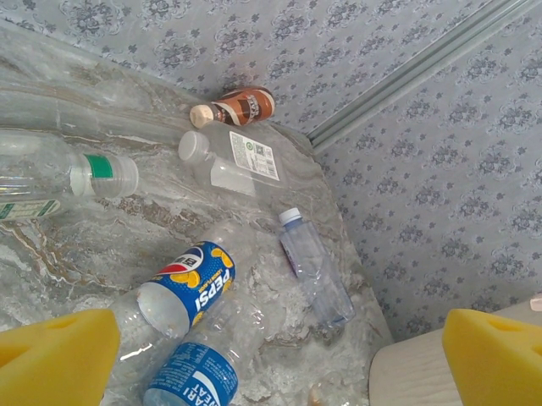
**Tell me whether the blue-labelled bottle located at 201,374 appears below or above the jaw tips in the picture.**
below

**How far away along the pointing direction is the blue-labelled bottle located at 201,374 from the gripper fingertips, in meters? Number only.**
0.104

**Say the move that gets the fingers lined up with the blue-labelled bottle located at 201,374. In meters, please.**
left: 0.059, down: 0.158

